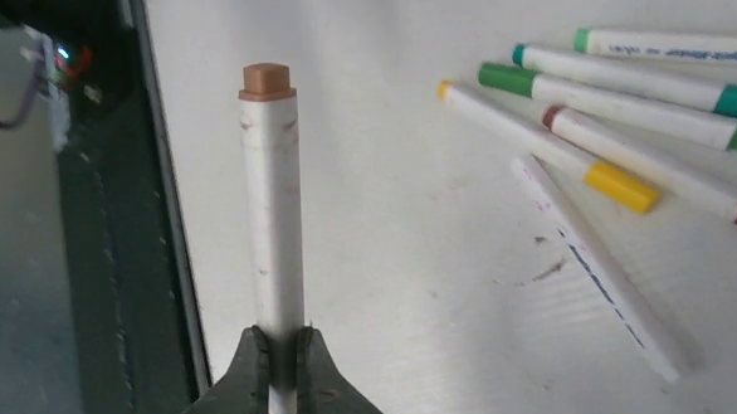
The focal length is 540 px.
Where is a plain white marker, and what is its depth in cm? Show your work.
Pixel: (662, 352)
Endpoints: (517, 157), (680, 376)
Size in the image = √((680 − 517)² + (376 − 157)²) = 273 px
True size ≈ 12.2 cm
Distance = focal length × true size ÷ size in the image = 540 × 12.2 ÷ 273 = 24.1 cm
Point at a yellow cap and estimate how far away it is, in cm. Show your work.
Pixel: (606, 178)
Endpoints: (590, 168), (653, 205)
Size in the image = √((653 − 590)² + (205 − 168)²) = 73 px
True size ≈ 3.1 cm
Distance = focal length × true size ÷ size in the image = 540 × 3.1 ÷ 73 = 22.9 cm
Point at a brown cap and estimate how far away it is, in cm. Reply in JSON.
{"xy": [265, 77], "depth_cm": 11.3}
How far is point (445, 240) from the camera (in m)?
0.298
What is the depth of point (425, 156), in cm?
30.9
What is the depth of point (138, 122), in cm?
45.8
